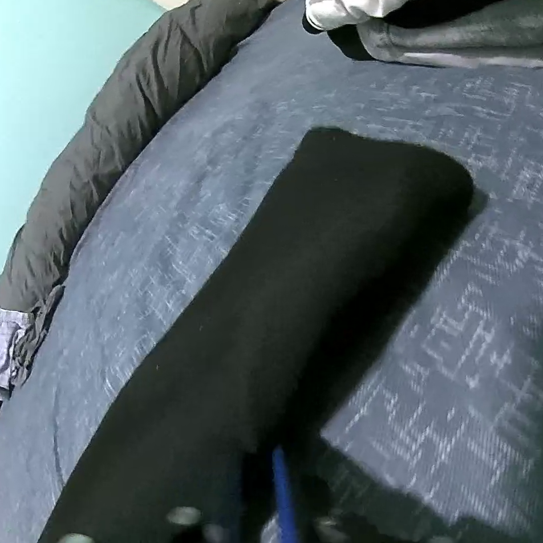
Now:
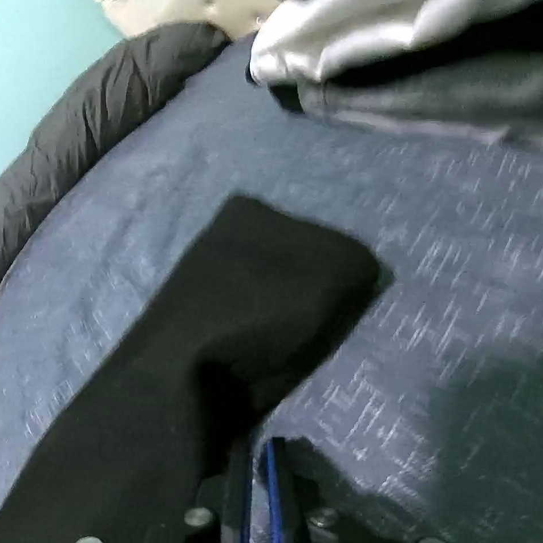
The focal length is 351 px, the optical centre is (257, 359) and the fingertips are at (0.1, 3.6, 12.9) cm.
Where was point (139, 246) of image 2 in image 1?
[216, 196]
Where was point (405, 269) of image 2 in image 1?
[501, 193]
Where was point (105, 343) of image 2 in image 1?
[188, 290]
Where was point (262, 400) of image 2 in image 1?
[363, 330]
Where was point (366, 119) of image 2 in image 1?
[434, 56]
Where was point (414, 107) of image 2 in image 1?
[481, 41]
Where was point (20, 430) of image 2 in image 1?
[100, 387]
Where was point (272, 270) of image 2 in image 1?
[361, 199]
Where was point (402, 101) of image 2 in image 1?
[467, 36]
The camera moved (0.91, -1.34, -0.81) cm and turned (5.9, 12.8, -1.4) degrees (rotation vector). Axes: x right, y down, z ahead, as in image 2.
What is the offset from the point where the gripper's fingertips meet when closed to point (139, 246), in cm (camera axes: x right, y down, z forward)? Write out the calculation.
Same point in image 1: (216, 196)
Lens distortion: too large to triangulate
Depth by eye ≈ 28.1 cm
Right of the camera ≈ -10.2 cm
Down from the camera ≈ -9.8 cm
From the fingertips = (right, down, depth) - fingertips = (-10.2, -9.8, 28.1) - (0.1, 3.6, 12.9) = (-10.3, -13.4, 15.2) cm
Between the fingers? no
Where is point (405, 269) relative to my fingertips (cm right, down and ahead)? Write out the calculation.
Same point in image 1: (501, 193)
Lens distortion: too large to triangulate
Depth by eye ≈ 13.2 cm
Right of the camera ≈ 6.1 cm
Down from the camera ≈ -3.7 cm
From the fingertips = (right, down, depth) - fingertips = (6.1, -3.7, 13.2) - (0.1, 3.6, 12.9) = (6.0, -7.3, 0.3) cm
Between the fingers? no
